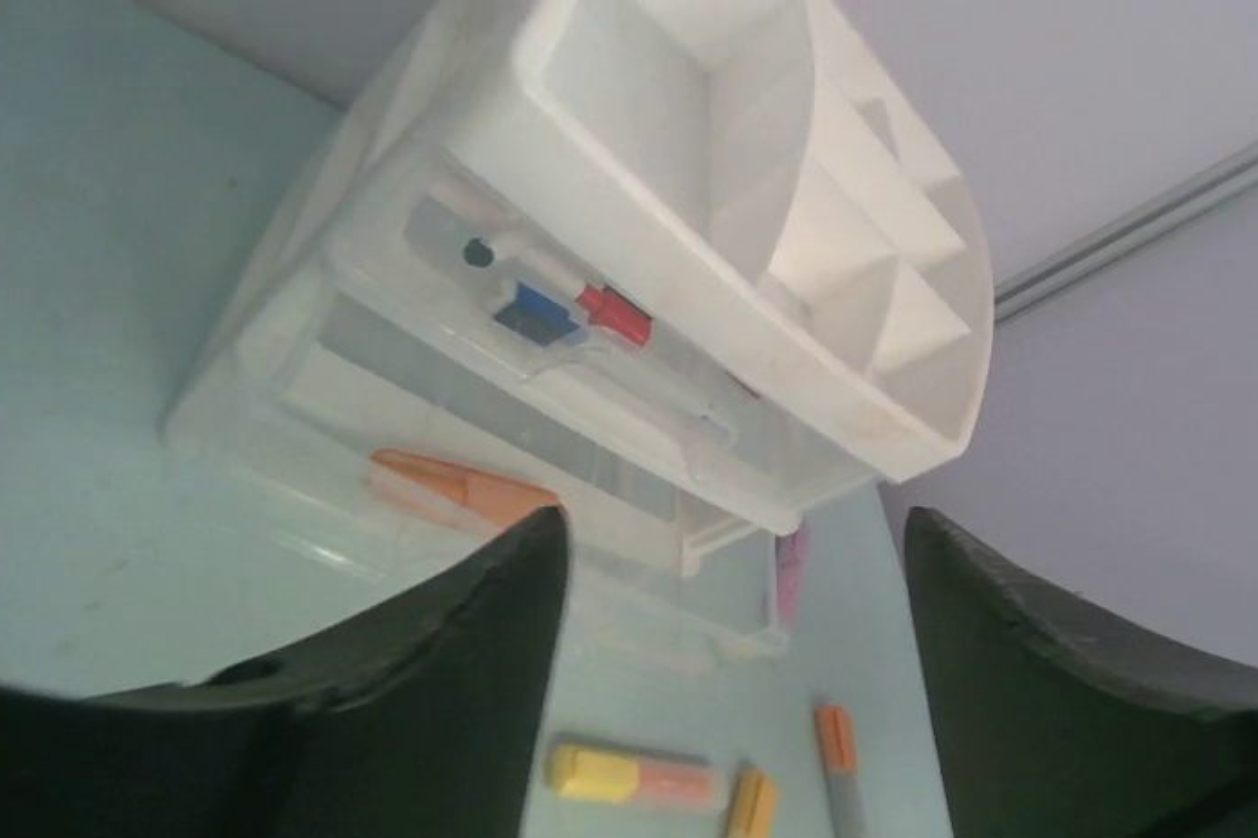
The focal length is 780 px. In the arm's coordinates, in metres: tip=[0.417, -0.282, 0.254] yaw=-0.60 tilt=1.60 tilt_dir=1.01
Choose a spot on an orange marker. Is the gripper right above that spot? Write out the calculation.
Orange marker: pixel (480, 491)
Going straight down, the gripper lands at: (230, 800)
Offset right in the picture ≈ 0.017 m
Offset up in the picture ≈ 0.101 m
Picture right, in the arm's axes = (cos(yaw), sin(yaw)) = (cos(-0.60), sin(-0.60)) = (0.825, -0.565)
Picture up, in the arm's axes = (-sin(yaw), cos(yaw)) = (0.565, 0.825)
Move = offset right × picture right + offset up × picture up = 0.017 × (0.825, -0.565) + 0.101 × (0.565, 0.825) = (0.071, 0.074) m
Target = tip + move = (0.417, -0.282) + (0.071, 0.074) = (0.488, -0.208) m
Length of the move = √(0.071² + 0.074²) = 0.103 m
Lined up (within 0.02 m)? 0.103 ≥ 0.02, so no
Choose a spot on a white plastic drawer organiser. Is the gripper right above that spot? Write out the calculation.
White plastic drawer organiser: pixel (617, 283)
Going straight down, the gripper lands at: (230, 800)
Offset right in the picture ≈ -0.008 m, ignoring height (the point only appears right of the landing spot because of the viewpoint)
Offset up in the picture ≈ 0.109 m
Picture right, in the arm's axes = (cos(yaw), sin(yaw)) = (cos(-0.60), sin(-0.60)) = (0.825, -0.565)
Picture up, in the arm's axes = (-sin(yaw), cos(yaw)) = (0.565, 0.825)
Move = offset right × picture right + offset up × picture up = -0.008 × (0.825, -0.565) + 0.109 × (0.565, 0.825) = (0.055, 0.094) m
Target = tip + move = (0.417, -0.282) + (0.055, 0.094) = (0.472, -0.188) m
Length of the move = √(0.055² + 0.094²) = 0.109 m
Lined up (within 0.02 m)? 0.109 ≥ 0.02, so no
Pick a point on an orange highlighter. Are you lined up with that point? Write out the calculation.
Orange highlighter: pixel (835, 730)
Going straight down, the gripper lands at: (230, 800)
Offset right in the picture ≈ 0.353 m
Offset up in the picture ≈ 0.127 m
Picture right, in the arm's axes = (cos(yaw), sin(yaw)) = (cos(-0.60), sin(-0.60)) = (0.825, -0.565)
Picture up, in the arm's axes = (-sin(yaw), cos(yaw)) = (0.565, 0.825)
Move = offset right × picture right + offset up × picture up = 0.353 × (0.825, -0.565) + 0.127 × (0.565, 0.825) = (0.363, -0.095) m
Target = tip + move = (0.417, -0.282) + (0.363, -0.095) = (0.780, -0.377) m
Length of the move = √(0.363² + (-0.095)²) = 0.375 m
Lined up (within 0.02 m)? 0.375 ≥ 0.02, so no
